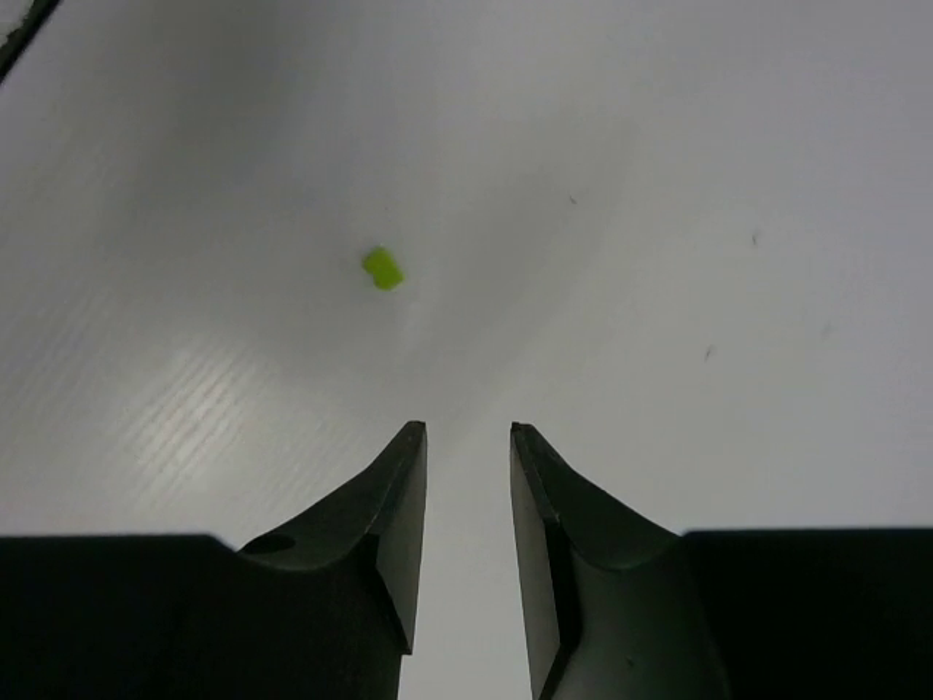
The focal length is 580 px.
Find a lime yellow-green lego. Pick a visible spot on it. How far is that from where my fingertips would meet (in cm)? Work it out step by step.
Where the fingertips would meet: pixel (466, 440), depth ≈ 14.9 cm
Lime yellow-green lego: pixel (387, 276), depth ≈ 24.3 cm
Ahead = object depth - fingertip depth = 24.3 - 14.9 = 9.4 cm
Right of the fingertips ≈ -3.5 cm
Down from the fingertips ≈ -5.6 cm
Total distance = sqrt(ahead^2 + right^2 + down^2) = sqrt(9.4^2 + (-3.5)^2 + (-5.6)^2) = 11.5 cm
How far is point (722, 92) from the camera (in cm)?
28.0
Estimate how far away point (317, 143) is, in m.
0.225
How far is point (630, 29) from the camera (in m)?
0.256
